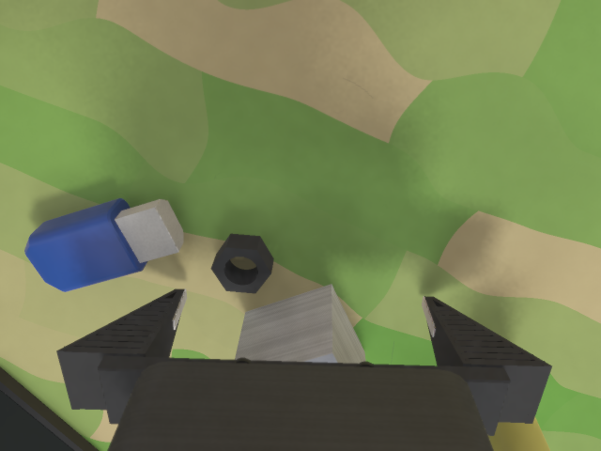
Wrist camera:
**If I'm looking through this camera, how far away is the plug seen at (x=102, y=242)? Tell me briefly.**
Maybe 16.7 centimetres.

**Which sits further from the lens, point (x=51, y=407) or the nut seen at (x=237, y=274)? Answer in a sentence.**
Point (x=51, y=407) is deeper.

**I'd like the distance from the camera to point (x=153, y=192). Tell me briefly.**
Approximately 17.5 centimetres.

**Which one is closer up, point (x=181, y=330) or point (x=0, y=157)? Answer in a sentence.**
Point (x=0, y=157) is in front.

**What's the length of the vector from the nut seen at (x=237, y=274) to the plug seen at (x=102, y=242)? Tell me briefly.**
Straight line: 4.9 centimetres.

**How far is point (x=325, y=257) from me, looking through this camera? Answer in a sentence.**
I'd estimate 18.6 centimetres.

